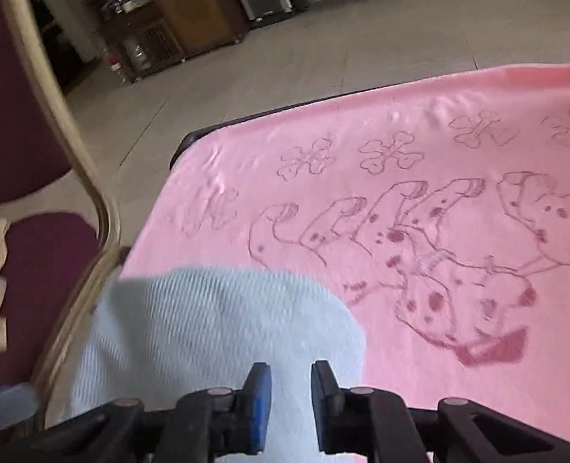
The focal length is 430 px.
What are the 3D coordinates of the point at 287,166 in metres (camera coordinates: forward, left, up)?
(0.470, -0.002, 0.072)

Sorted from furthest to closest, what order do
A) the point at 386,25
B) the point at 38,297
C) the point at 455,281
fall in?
1. the point at 386,25
2. the point at 38,297
3. the point at 455,281

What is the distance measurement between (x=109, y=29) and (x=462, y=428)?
2611 mm

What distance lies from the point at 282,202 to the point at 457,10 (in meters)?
1.57

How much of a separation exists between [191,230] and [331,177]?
0.520 ft

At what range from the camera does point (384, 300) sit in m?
0.31

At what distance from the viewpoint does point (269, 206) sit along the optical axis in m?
0.43

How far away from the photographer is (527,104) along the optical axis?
39.3 cm

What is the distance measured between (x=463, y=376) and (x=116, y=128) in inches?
81.91

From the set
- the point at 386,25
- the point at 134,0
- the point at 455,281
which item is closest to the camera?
the point at 455,281

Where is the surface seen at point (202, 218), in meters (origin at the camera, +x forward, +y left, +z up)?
(0.462, 0.089, 0.014)

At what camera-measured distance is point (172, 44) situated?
2.16 metres

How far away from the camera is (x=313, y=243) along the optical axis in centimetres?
37.4

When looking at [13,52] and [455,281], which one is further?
[13,52]

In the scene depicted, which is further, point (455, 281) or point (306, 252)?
point (306, 252)

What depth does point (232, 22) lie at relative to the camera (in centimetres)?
205.8

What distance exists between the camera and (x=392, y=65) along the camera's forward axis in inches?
53.29

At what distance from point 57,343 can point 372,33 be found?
5.314 ft

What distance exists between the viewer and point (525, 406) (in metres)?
0.21

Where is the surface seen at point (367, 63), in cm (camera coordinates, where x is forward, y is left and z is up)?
(141.1, -28.2, 59.0)

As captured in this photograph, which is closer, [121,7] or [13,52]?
[13,52]

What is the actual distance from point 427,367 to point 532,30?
1.50 meters

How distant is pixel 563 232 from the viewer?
0.28 metres
